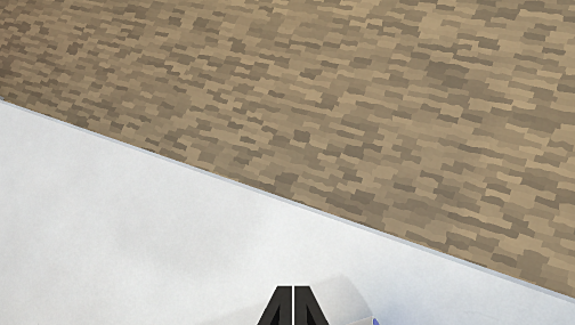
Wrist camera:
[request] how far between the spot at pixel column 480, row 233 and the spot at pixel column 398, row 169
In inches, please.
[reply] 6.8 inches or so.
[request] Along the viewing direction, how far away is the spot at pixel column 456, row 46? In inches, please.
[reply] 34.5 inches, roughly.
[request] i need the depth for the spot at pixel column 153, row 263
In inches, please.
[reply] Approximately 8.6 inches.
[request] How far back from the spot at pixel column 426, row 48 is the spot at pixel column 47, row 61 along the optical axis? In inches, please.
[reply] Close to 13.5 inches.
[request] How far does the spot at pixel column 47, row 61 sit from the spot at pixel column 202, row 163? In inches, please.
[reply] The distance is about 22.6 inches.
